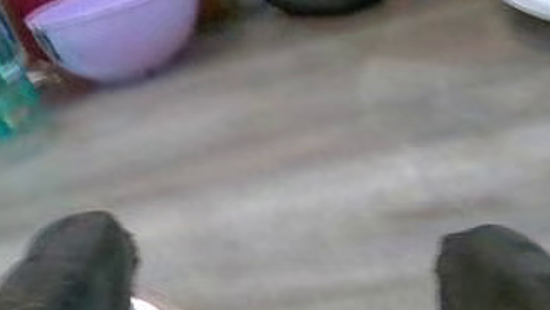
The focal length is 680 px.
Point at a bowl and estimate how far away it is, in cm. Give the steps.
Pixel: (116, 31)
Edge pixels: (49, 54), (198, 4)
Size in pixels = √((198 − 49)² + (54 − 4)²) = 157 px
Actual size ≈ 11.2 cm
Depth = focal length × actual size / size in pixels = 680 × 11.2 / 157 = 48.5 cm
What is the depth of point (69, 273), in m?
0.078
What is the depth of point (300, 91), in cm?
36.4
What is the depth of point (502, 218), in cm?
20.9
